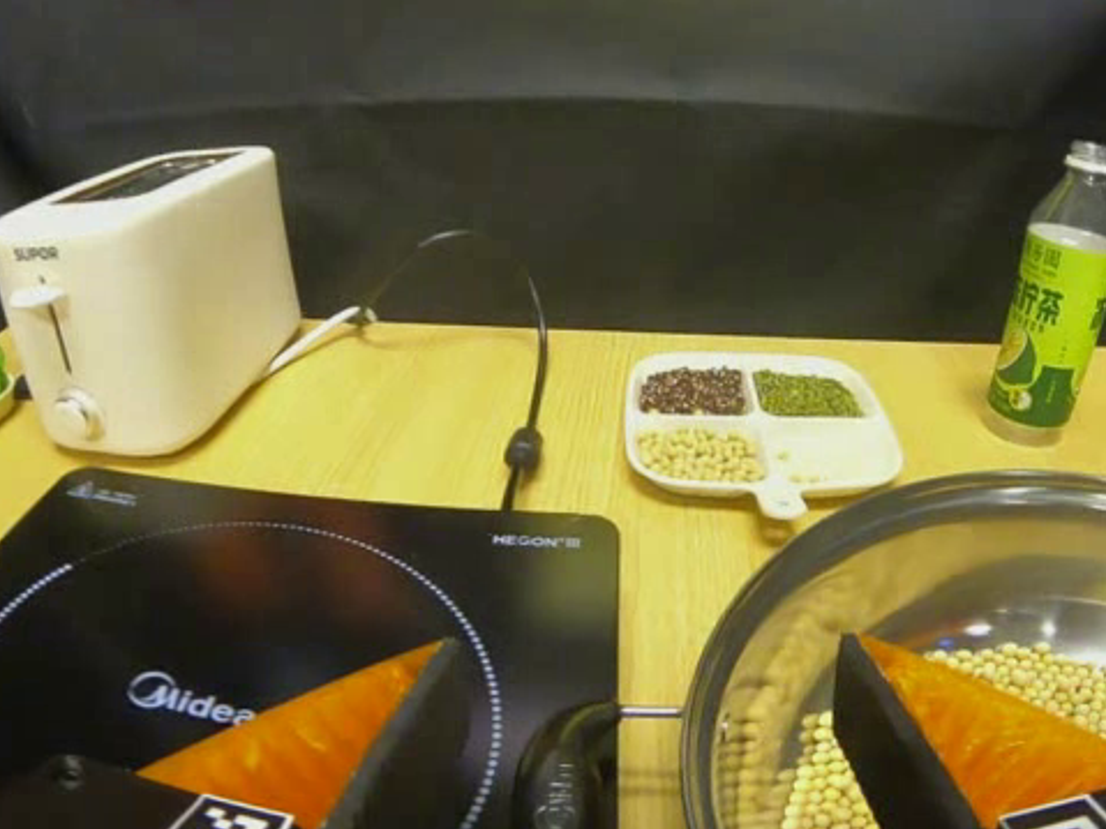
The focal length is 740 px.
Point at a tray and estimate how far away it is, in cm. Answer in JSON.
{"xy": [834, 456], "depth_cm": 35.5}
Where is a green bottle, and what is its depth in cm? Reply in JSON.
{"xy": [1072, 232], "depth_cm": 33.8}
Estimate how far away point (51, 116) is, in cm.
49.7
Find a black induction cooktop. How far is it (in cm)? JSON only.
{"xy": [169, 601], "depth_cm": 19.9}
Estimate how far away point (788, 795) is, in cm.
17.0
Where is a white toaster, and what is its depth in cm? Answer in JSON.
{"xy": [137, 259], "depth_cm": 29.6}
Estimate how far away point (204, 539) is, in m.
0.235
